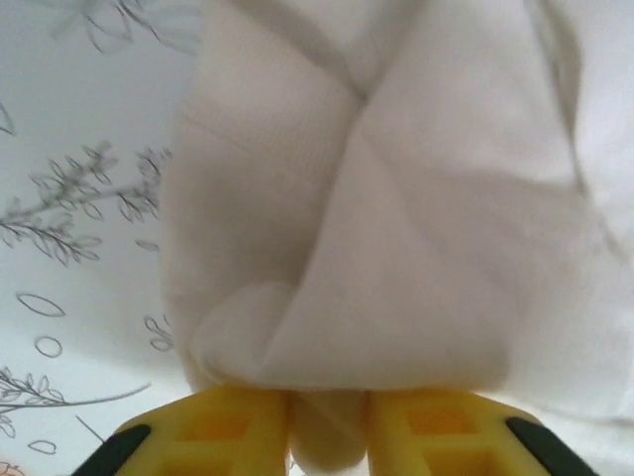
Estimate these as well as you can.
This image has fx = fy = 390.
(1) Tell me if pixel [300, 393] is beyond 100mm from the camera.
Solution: No.
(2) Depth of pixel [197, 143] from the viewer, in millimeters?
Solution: 87mm.
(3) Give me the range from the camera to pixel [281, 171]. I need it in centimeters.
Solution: 8.8cm.
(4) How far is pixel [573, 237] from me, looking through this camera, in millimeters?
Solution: 94mm.
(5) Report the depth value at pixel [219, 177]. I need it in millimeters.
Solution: 89mm.
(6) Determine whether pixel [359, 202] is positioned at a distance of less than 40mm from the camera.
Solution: No.
